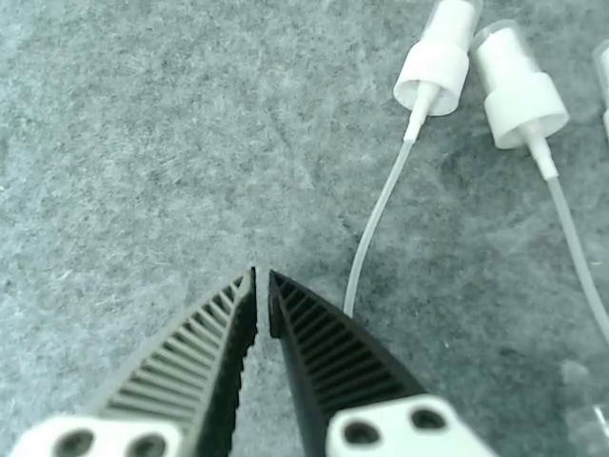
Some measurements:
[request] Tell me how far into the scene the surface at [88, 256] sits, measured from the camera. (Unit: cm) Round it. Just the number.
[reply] 15
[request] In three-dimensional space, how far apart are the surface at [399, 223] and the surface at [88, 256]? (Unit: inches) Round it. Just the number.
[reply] 4
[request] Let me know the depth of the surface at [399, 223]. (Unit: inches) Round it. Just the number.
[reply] 6
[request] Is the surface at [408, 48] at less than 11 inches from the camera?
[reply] yes
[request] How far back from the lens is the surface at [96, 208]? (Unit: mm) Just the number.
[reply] 155
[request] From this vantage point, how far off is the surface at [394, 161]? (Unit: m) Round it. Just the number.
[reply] 0.15
